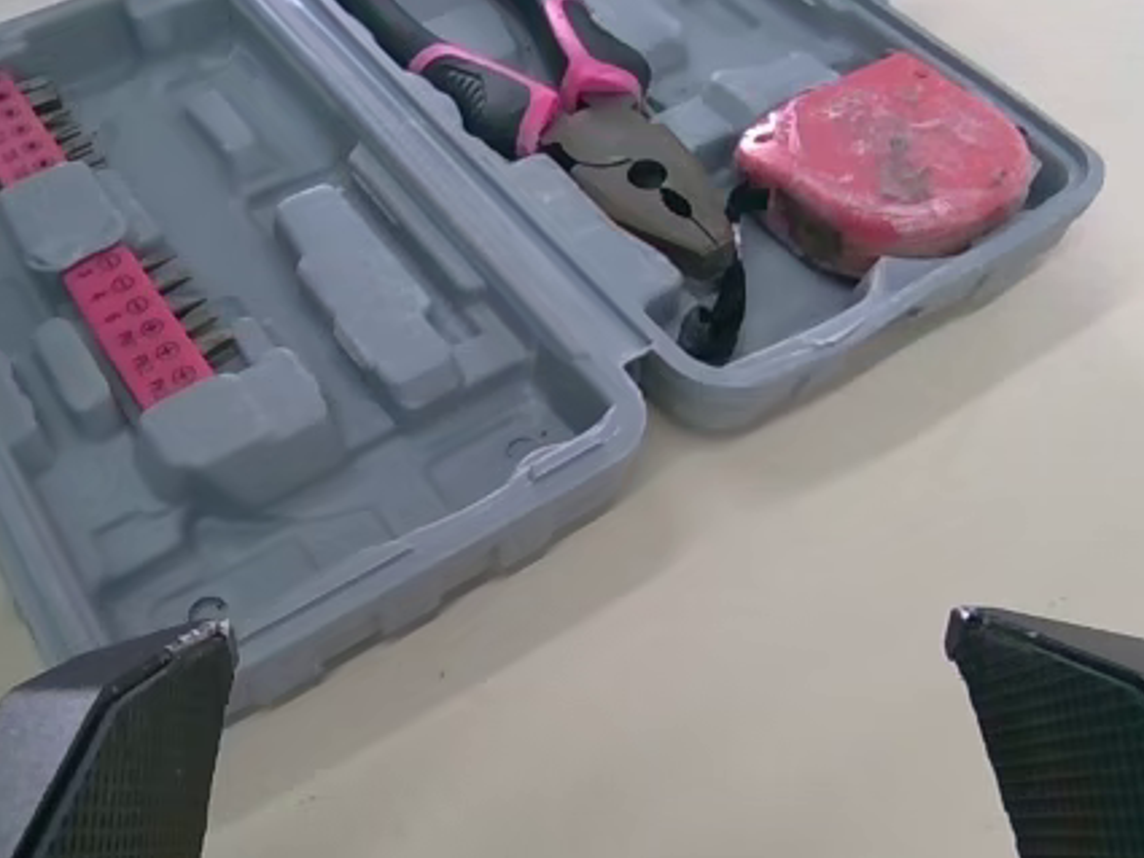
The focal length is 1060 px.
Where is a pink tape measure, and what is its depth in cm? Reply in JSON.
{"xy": [892, 149], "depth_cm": 24.2}
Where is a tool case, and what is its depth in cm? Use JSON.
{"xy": [437, 423], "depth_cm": 21.7}
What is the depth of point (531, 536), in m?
0.200
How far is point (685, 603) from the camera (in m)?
0.203
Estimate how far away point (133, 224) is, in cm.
23.8
